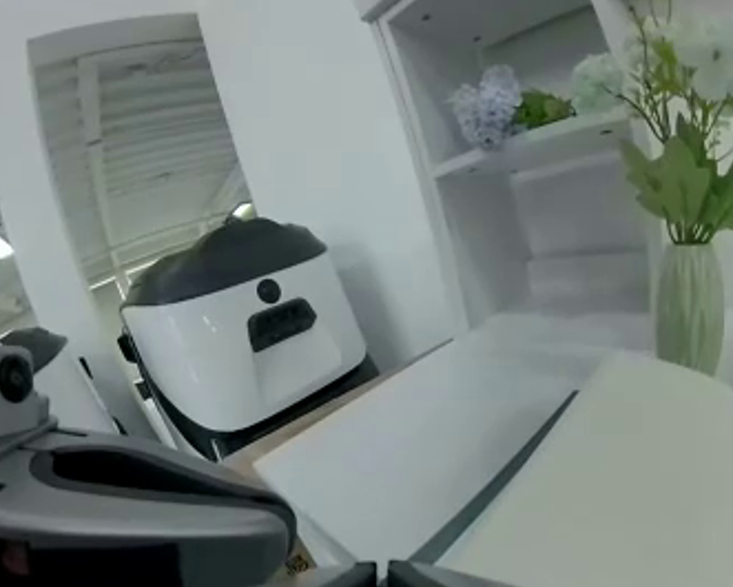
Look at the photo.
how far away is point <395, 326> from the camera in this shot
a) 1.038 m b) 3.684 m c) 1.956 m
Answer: a
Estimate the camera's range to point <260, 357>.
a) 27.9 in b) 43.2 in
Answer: a
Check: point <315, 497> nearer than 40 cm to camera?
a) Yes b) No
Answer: a
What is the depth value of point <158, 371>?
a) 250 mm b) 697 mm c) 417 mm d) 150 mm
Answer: b
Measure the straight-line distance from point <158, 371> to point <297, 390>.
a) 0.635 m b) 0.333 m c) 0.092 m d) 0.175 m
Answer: b
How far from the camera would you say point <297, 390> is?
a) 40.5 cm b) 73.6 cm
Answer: b
